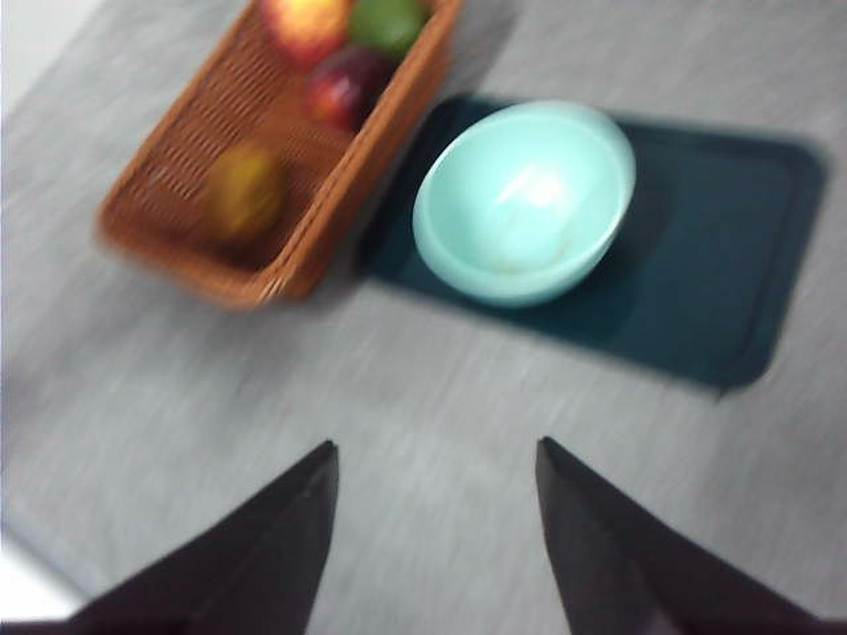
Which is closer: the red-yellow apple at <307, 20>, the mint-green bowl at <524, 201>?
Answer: the mint-green bowl
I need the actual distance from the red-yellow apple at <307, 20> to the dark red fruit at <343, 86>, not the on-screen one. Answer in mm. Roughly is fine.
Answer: 81 millimetres
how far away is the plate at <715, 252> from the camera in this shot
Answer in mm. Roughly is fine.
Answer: 347 millimetres
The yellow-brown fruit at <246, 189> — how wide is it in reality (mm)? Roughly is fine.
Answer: 57 millimetres
